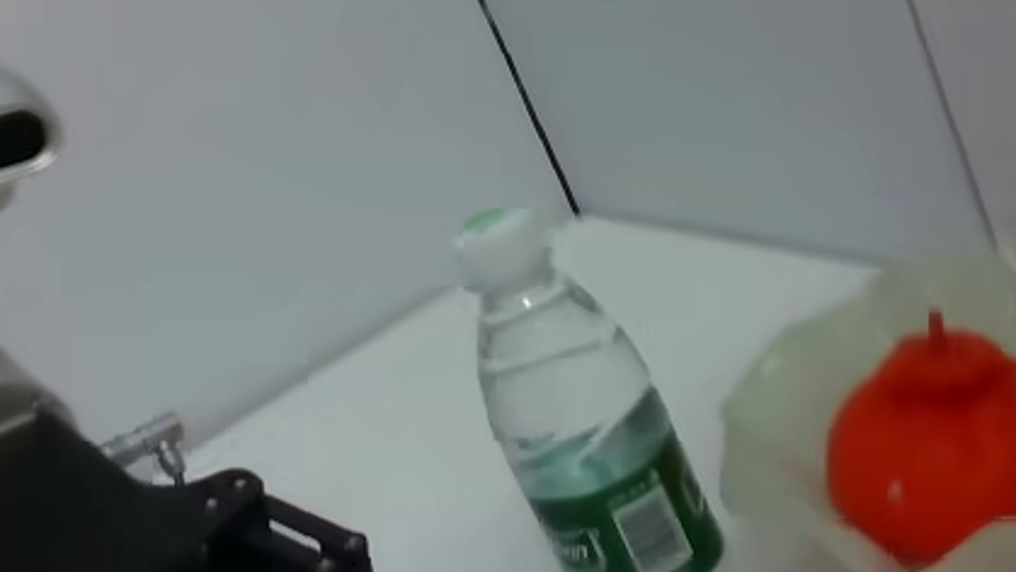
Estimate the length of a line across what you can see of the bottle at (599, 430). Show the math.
Physical size ≈ 5.7 cm
Endpoints: (516, 471), (660, 402)
Size in pixels = √((660 - 516)² + (471 - 402)²) = 160 px
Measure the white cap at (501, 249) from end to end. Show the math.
Physical size ≈ 3.2 cm
Endpoints: (454, 249), (549, 249)
Size in pixels = 549 - 454 = 95 px
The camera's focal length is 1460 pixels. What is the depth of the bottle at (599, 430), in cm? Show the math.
Depth = focal length · physical size / size in pixels = 1460 · 5.7 / 160 = 52.0 cm
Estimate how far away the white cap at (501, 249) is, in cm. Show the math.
Depth = focal length · physical size / size in pixels = 1460 · 3.2 / 95 = 49.2 cm
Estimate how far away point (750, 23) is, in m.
0.744
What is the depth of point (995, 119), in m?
0.630
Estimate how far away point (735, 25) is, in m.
0.756
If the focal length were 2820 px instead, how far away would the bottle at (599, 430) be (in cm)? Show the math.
Depth = focal length · physical size / size in pixels = 2820 · 5.7 / 160 = 100.5 cm
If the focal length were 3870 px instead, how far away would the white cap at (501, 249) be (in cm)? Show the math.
Depth = focal length · physical size / size in pixels = 3870 · 3.2 / 95 = 130.4 cm
